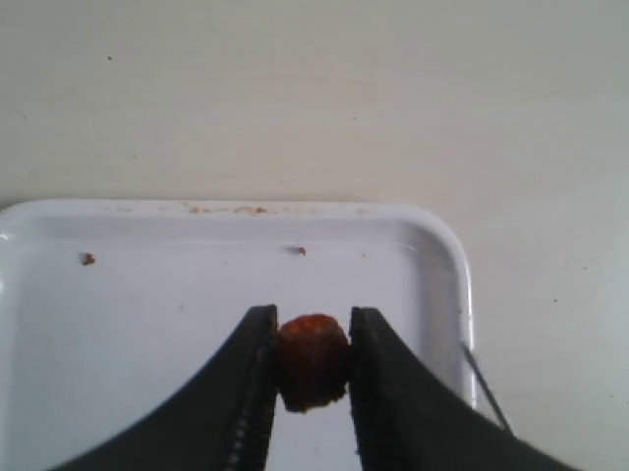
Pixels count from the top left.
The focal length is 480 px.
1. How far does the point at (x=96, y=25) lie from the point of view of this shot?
20.2 cm
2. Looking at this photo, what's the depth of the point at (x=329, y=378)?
11.3 cm
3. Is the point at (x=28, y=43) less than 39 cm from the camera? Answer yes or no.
Yes
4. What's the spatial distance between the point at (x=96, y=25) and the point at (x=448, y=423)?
20.3 cm
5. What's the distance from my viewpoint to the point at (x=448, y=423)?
7.0 cm
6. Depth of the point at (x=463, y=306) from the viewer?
19.9 cm
